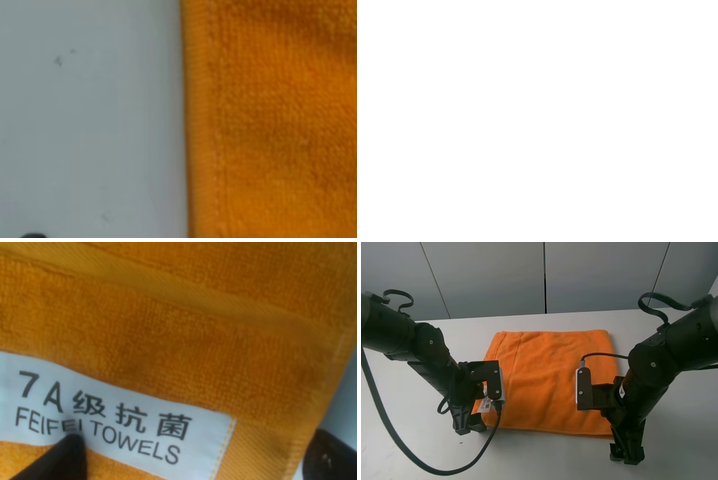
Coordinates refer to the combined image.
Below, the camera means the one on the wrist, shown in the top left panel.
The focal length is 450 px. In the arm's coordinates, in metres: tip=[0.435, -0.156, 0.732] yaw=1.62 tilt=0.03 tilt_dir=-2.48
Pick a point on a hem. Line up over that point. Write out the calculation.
Hem: at (200, 168)
Where the gripper would land: (224, 236)
Error right in the image: about -0.006 m
Error up in the image: about 0.022 m
Image right, in the arm's axes = (cos(yaw), sin(yaw)) = (cos(1.62), sin(1.62)) = (-0.049, 0.999)
Image up, in the arm's axes = (-sin(yaw), cos(yaw)) = (-0.999, -0.049)
Move = error right * image right + error up * image up = -0.006 * (-0.049, 0.999) + 0.022 * (-0.999, -0.049) = (-0.022, -0.007) m
Target = tip + move = (0.435, -0.156) + (-0.022, -0.007) = (0.413, -0.163) m
Distance to move = sqrt((-0.022)^2 + (-0.007)^2) = 0.023 m
Lined up to begin with (within 0.02 m)? 0.023 >= 0.02, so no
